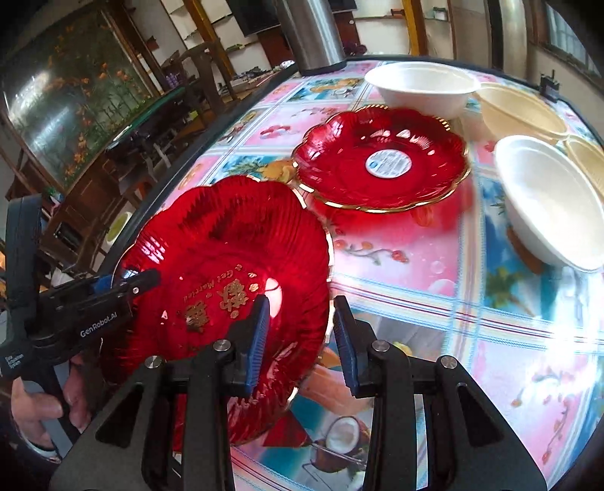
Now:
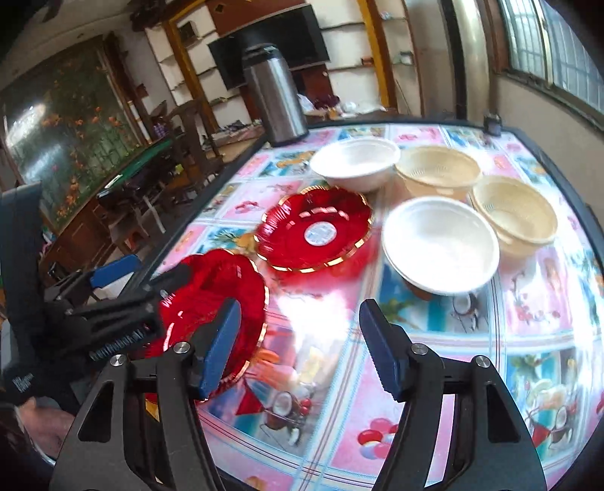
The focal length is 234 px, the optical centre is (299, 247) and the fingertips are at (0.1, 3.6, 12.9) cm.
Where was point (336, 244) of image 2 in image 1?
[414, 179]
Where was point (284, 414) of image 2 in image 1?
[344, 451]
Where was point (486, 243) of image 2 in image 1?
[592, 210]
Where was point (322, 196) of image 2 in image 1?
[385, 116]
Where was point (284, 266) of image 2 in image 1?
[342, 203]
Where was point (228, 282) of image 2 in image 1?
[251, 227]
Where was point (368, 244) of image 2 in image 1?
[461, 185]
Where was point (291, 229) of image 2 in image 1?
[345, 154]
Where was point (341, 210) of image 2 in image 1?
[415, 136]
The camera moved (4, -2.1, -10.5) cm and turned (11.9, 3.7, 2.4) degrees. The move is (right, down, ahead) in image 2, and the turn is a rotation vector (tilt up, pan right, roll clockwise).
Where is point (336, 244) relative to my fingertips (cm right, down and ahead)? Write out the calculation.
Match in image 1: (414, 179)
Lens distortion: too large to triangulate
Estimated depth ≈ 30.3 cm
Right of the camera = (x - centre x) * depth / focal length = (336 - 299) * 30.3 / 234 = 4.8 cm
Down from the camera = (y - centre y) * depth / focal length = (244 - 247) * 30.3 / 234 = -0.4 cm
From the fingertips = (right, down, depth) - fingertips = (4.8, -0.4, 30.3) - (0.1, 3.6, 12.9) = (4.7, -4.0, 17.4) cm
Between the fingers? no
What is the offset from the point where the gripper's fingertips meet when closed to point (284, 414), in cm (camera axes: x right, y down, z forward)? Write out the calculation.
Match in image 1: (344, 451)
Lens distortion: too large to triangulate
Estimated depth ≈ 17.3 cm
Right of the camera ≈ -1.4 cm
Down from the camera ≈ 15.3 cm
From the fingertips = (right, down, depth) - fingertips = (-1.4, 15.3, 17.3) - (0.1, 3.6, 12.9) = (-1.5, 11.7, 4.4) cm
Between the fingers? no
